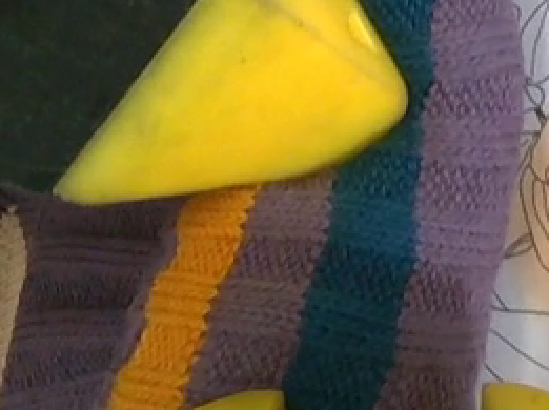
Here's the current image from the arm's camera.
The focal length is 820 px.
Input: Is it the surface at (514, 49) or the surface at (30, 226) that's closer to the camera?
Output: The surface at (514, 49).
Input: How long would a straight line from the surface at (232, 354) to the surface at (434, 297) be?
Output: 2.4 centimetres.
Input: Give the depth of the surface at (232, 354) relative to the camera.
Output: 9.5 centimetres.
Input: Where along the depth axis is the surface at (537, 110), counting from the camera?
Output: 10.7 centimetres.
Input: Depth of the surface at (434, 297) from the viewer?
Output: 9.1 centimetres.
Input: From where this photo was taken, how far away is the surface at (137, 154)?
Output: 8.5 centimetres.
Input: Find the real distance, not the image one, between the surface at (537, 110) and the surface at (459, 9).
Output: 2.3 centimetres.
